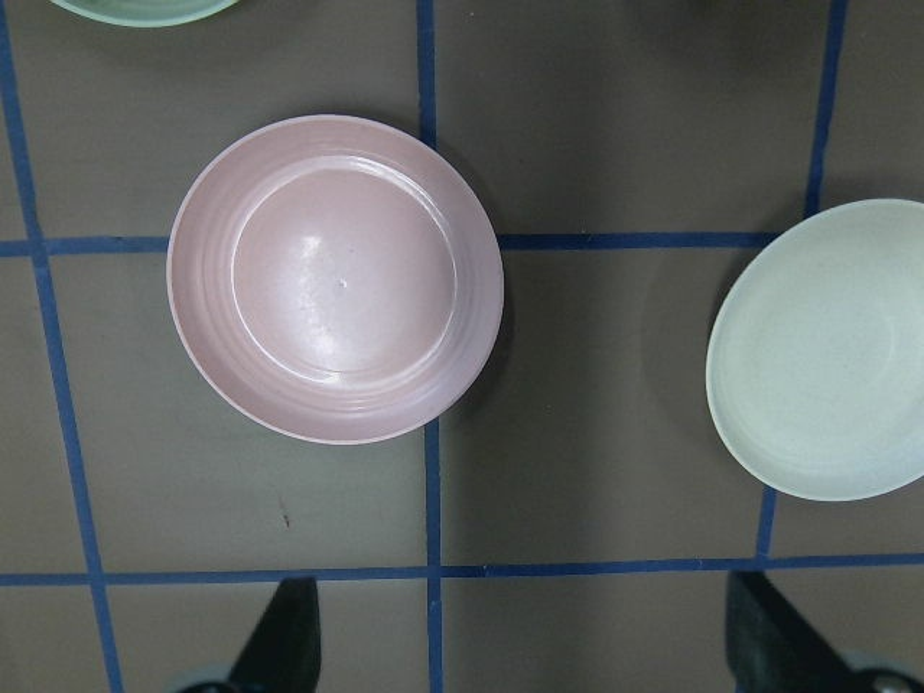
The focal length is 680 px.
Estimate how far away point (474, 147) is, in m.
0.41
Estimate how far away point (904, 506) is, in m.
0.50
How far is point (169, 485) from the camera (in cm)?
47.7
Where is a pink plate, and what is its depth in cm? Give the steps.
Pixel: (335, 275)
Endpoints: (168, 279), (501, 279)
Span in pixels = 501 - 168 = 333 px
Physical span: about 20.6 cm
Depth = focal length * physical span / span in pixels = 680 * 20.6 / 333 = 42.1 cm
